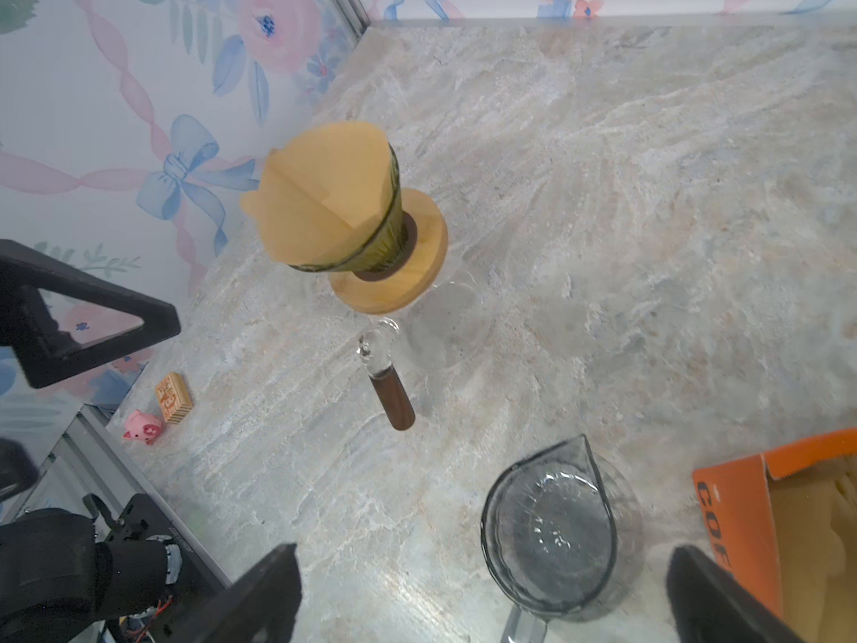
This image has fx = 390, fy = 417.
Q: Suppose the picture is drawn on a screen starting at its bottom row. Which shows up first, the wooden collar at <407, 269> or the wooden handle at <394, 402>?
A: the wooden handle
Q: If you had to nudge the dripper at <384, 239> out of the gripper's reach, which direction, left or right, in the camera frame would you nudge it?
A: left
